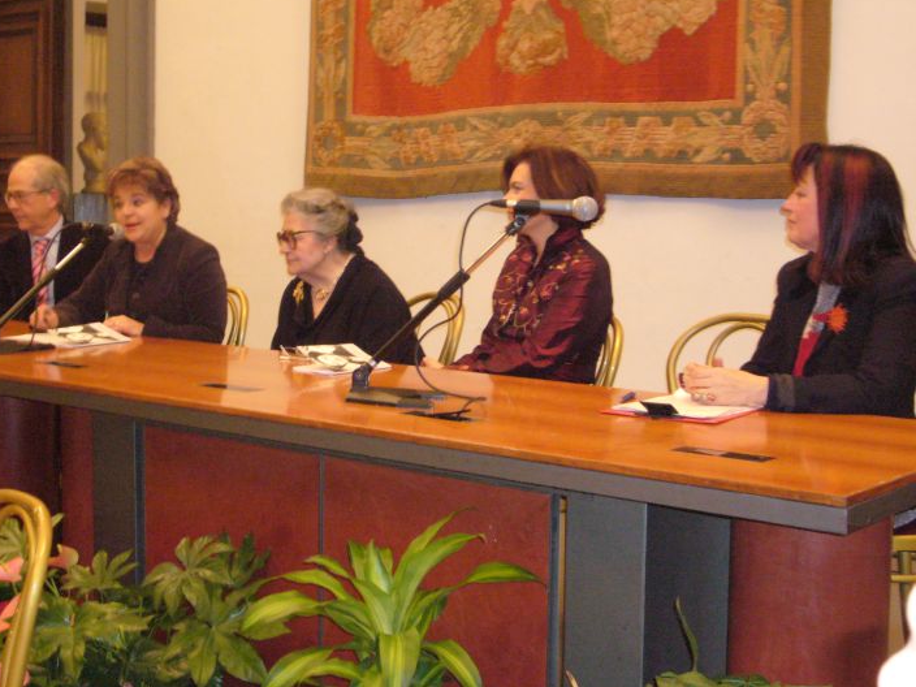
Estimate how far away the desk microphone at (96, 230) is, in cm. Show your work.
Edge pixels: (79, 231), (121, 231)
Physical size parallel to the image plane ≈ 12.4 cm
Size in the image = 121 - 79 = 42 px
Focal length ≈ 1470 px
Distance from the camera = focal length · physical size / size in the image = 1470 · 12.4 / 42 = 434.0 cm
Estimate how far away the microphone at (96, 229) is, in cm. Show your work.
Edge pixels: (80, 230), (121, 230)
Physical size parallel to the image plane ≈ 12.4 cm
Size in the image = 121 - 80 = 41 px
Distance from the camera = focal length · physical size / size in the image = 1470 · 12.4 / 41 = 444.6 cm
